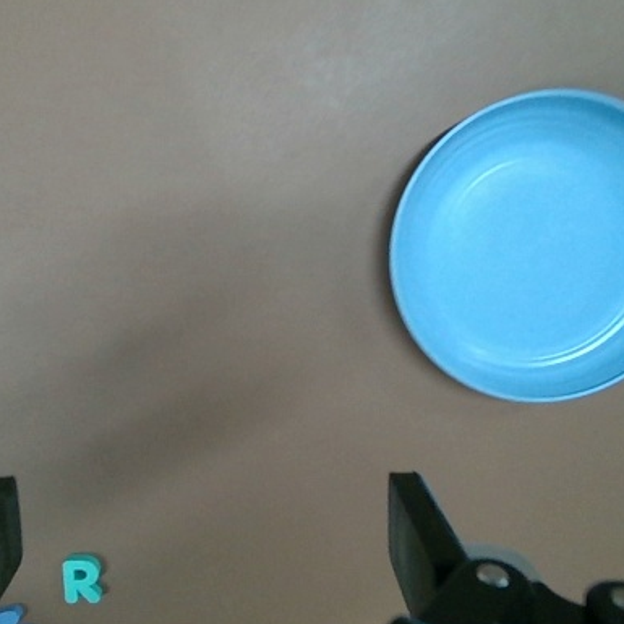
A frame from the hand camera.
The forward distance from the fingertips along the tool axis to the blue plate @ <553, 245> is 252mm.
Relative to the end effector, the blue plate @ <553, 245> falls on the right.
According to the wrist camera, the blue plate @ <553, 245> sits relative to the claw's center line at 37mm up.
